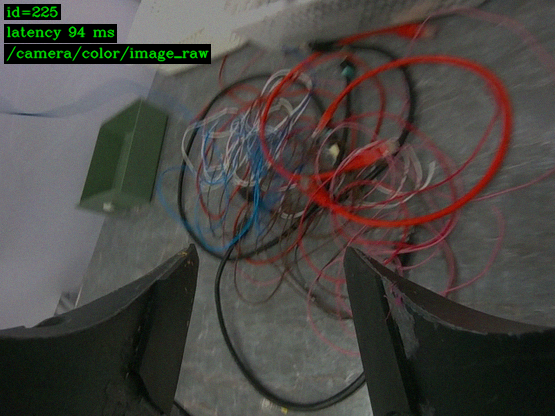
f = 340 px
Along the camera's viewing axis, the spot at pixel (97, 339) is 0.065 meters out.
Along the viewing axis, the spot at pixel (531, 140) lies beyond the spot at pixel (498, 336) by 0.206 meters.
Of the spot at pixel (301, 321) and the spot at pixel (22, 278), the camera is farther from the spot at pixel (22, 278).
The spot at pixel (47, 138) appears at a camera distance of 0.709 meters.
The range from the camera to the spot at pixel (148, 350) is 0.090 meters.
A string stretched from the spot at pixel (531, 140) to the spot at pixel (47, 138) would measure 0.821 meters.
